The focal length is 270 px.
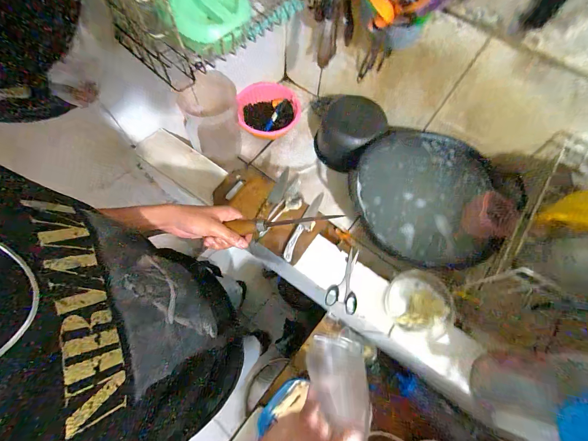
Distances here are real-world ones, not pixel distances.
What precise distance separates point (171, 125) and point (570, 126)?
99.5 centimetres

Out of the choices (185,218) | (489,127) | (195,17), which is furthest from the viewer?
(489,127)

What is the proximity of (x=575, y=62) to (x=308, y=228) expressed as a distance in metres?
0.652

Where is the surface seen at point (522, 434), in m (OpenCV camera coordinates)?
(0.511, 0.478, 0.594)

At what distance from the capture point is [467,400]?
26.30 inches

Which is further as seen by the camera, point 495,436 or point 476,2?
point 495,436

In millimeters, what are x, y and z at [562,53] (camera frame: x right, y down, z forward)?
(551, -342, 545)

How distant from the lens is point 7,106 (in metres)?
0.395

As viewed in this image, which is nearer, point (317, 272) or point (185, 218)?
point (185, 218)

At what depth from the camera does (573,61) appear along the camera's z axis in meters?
0.546

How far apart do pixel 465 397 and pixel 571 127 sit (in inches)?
27.70

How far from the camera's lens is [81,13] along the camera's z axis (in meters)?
0.369

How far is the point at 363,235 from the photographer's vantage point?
811mm

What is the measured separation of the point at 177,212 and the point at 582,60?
0.840m

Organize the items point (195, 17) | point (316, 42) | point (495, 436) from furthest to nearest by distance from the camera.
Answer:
point (316, 42) → point (495, 436) → point (195, 17)

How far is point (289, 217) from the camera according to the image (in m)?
0.671

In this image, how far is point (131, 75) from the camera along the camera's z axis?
25.36 inches

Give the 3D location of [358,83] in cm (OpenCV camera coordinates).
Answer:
(21.9, -46.8, 90.7)

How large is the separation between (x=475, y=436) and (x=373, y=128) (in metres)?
0.861

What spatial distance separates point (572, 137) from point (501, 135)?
0.143m

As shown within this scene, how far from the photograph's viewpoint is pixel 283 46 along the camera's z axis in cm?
91.8

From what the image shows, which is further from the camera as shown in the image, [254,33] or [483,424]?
[483,424]

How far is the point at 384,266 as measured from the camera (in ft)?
2.550
